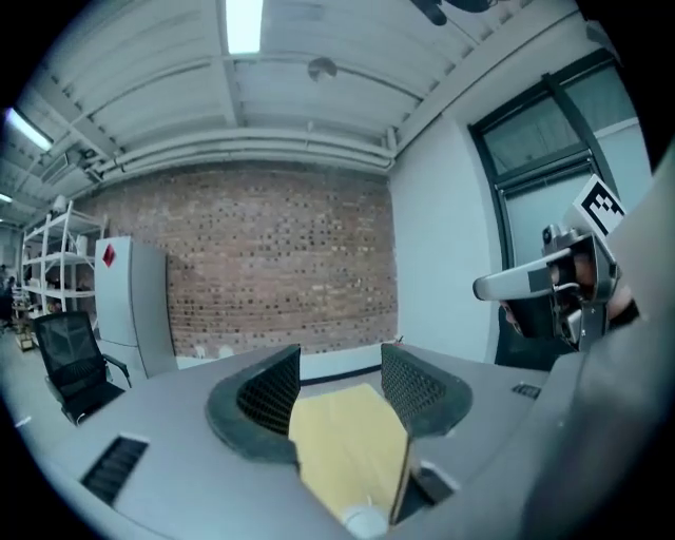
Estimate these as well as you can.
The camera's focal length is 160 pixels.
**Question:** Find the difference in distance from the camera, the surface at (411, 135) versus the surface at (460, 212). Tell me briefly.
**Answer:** It's 0.26 m farther away.

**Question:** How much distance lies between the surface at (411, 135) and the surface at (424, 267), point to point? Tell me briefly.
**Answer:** ~1.41 m

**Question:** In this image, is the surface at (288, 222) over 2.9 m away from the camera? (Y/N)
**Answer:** N.

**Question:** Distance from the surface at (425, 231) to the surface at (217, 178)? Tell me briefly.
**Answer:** 2.21 m

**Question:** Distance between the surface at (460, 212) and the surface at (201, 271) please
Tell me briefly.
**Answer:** I get 2.33 m.

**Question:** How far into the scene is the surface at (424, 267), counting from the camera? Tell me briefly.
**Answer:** Depth: 1.48 m.

